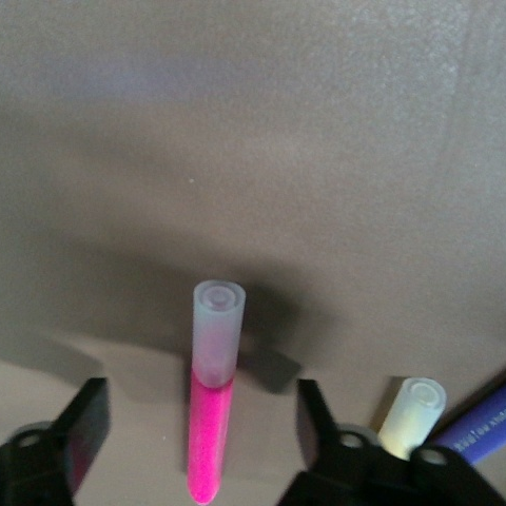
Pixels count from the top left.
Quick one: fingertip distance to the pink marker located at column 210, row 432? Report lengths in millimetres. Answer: 9 mm
